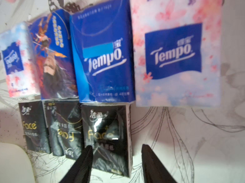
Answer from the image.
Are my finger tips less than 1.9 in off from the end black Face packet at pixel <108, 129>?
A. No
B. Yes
B
